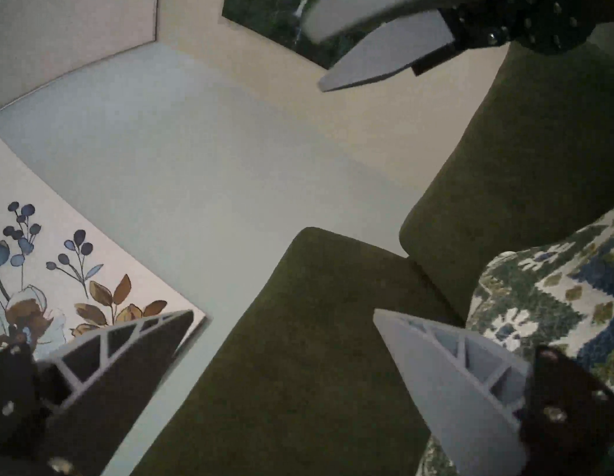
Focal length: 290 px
**Question:** Which of the surface at <396, 432> and the surface at <292, 113> is the camera farther from?
**Answer:** The surface at <292, 113>.

**Question:** distance from camera to the surface at <289, 207> in inches?
**Answer:** Approximately 48.4 inches.

**Question:** What's the distance from my viewpoint to the surface at <358, 64> in inches?
**Answer:** Approximately 5.7 inches.

**Question:** Distance of the surface at <317, 252> from the lens in inches?
**Answer:** Approximately 27.2 inches.

**Question:** What depth does the camera see the surface at <241, 230> at in inches?
**Answer:** Approximately 42.3 inches.

**Question:** Tell me if the surface at <94, 149> is nearer to the camera than 18 inches. Answer yes or no.
**Answer:** No.

**Question:** Not the pixel distance, the real one: how far is the surface at <241, 230> from the surface at <396, 432> in inches?
**Answer:** Approximately 32.9 inches.

